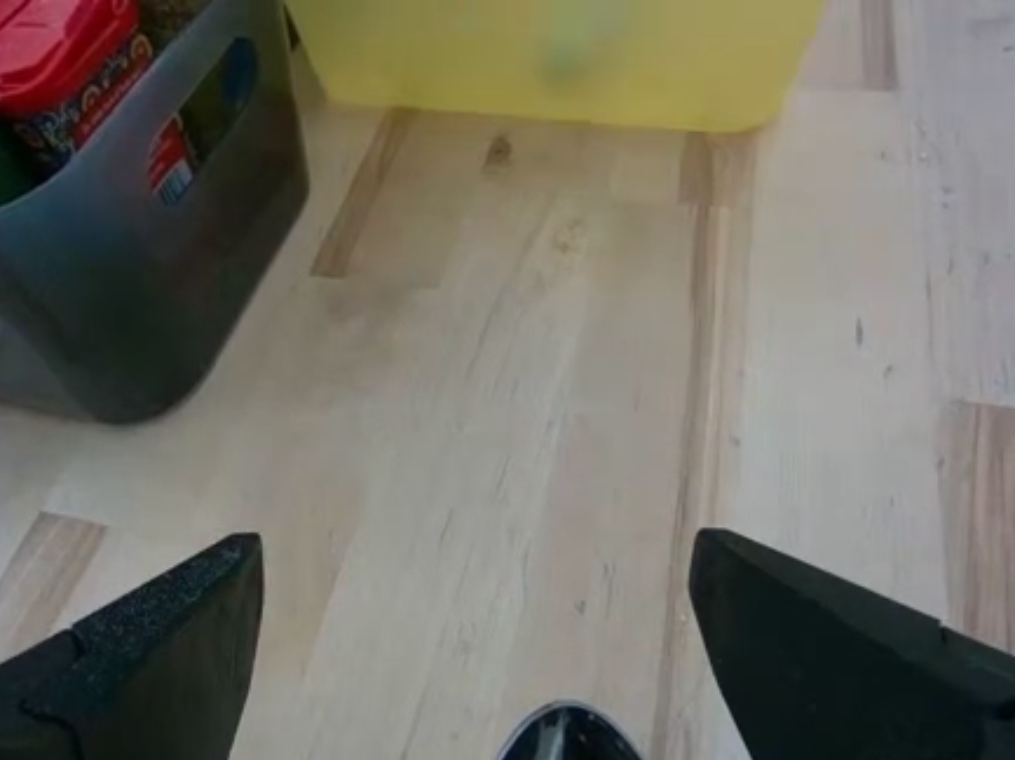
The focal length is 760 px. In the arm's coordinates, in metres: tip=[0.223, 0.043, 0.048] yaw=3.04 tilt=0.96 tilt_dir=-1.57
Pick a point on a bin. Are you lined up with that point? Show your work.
Bin: at (634, 62)
Spot straight below the gripper: (502, 689)
Gap right in the picture: about 0.057 m
Gap up in the picture: about 0.191 m
Picture right, in the arm's axes = (cos(yaw), sin(yaw)) = (cos(3.04), sin(3.04)) = (-0.995, 0.101)
Picture up, in the arm's axes = (-sin(yaw), cos(yaw)) = (-0.101, -0.995)
Move = gap right * picture right + gap up * picture up = 0.057 * (-0.995, 0.101) + 0.191 * (-0.101, -0.995) = (-0.076, -0.184) m
Target = tip + move = (0.223, 0.043) + (-0.076, -0.184) = (0.147, -0.141) m
Length of the move = sqrt((-0.076)^2 + (-0.184)^2) = 0.199 m
Lined up (within 0.02 m)? 0.199 >= 0.02, so no
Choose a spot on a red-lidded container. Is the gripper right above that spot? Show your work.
Red-lidded container: at (41, 57)
Spot straight below the gripper: (502, 689)
Gap right in the picture: about -0.092 m
Gap up in the picture: about 0.120 m
Picture right, in the arm's axes = (cos(yaw), sin(yaw)) = (cos(3.04), sin(3.04)) = (-0.995, 0.101)
Picture up, in the arm's axes = (-sin(yaw), cos(yaw)) = (-0.101, -0.995)
Move = gap right * picture right + gap up * picture up = -0.092 * (-0.995, 0.101) + 0.120 * (-0.101, -0.995) = (0.079, -0.129) m
Target = tip + move = (0.223, 0.043) + (0.079, -0.129) = (0.302, -0.086) m
Length of the move = sqrt(0.079^2 + (-0.129)^2) = 0.151 m
Lined up (within 0.02 m)? 0.151 >= 0.02, so no
